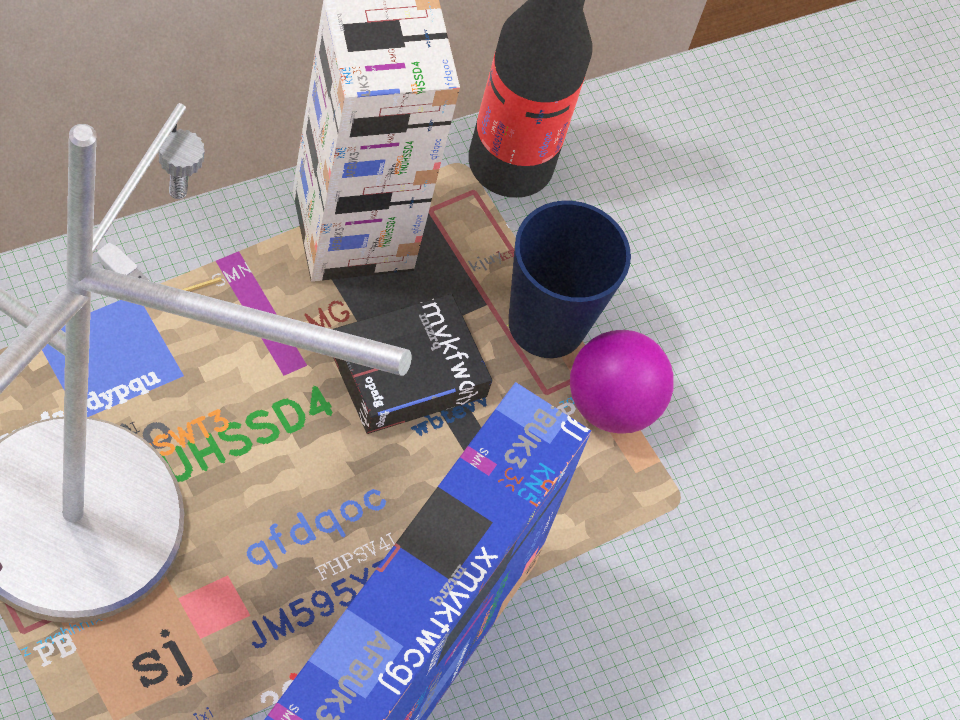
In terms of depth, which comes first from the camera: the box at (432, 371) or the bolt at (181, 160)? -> bolt
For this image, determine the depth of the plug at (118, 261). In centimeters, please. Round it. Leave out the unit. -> 165
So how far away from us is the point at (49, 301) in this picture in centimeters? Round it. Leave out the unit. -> 163
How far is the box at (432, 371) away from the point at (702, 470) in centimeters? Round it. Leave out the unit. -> 19
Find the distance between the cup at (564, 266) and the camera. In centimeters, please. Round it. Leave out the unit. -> 167
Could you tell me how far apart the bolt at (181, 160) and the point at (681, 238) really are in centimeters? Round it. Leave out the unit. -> 49
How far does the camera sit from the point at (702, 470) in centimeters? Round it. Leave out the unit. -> 165
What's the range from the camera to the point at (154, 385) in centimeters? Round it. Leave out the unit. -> 162
